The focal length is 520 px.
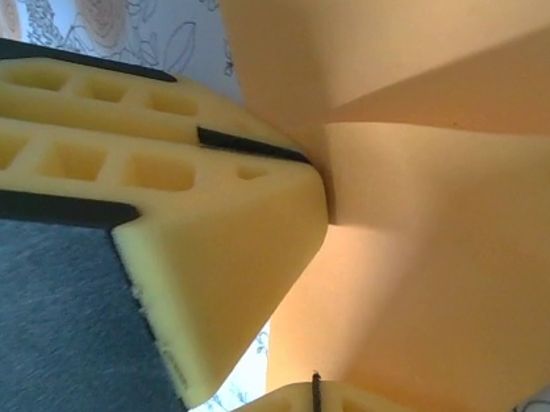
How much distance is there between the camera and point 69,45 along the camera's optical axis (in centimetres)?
18.4

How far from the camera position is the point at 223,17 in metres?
0.106

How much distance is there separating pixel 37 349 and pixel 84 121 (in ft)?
0.139

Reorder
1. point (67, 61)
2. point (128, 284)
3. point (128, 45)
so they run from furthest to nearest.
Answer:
point (128, 45)
point (67, 61)
point (128, 284)

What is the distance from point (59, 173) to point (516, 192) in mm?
61

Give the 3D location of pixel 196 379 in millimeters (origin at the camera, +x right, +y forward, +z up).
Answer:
(-11, 70, -24)

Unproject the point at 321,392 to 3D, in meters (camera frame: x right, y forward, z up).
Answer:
(0.008, 0.084, -0.031)

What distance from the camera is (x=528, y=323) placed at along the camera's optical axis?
0.223 ft

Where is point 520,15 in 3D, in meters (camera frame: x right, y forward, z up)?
(0.029, 0.058, 0.022)

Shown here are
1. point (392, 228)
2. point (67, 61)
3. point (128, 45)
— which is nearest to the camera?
point (392, 228)

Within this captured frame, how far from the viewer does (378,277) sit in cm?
8.9

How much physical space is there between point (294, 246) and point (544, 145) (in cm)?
4.1

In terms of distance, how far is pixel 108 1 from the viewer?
0.148 meters

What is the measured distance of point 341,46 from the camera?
82 millimetres

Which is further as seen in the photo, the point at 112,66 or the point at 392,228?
the point at 112,66

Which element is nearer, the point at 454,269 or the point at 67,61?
the point at 454,269

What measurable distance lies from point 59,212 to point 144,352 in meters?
0.020

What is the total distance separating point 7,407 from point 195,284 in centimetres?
2.8

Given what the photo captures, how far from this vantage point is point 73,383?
0.066m

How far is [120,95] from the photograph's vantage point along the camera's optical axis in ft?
0.326

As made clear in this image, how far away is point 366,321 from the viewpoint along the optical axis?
9.5cm

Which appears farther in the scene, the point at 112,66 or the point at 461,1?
the point at 112,66

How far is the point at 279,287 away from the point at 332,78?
0.117 feet
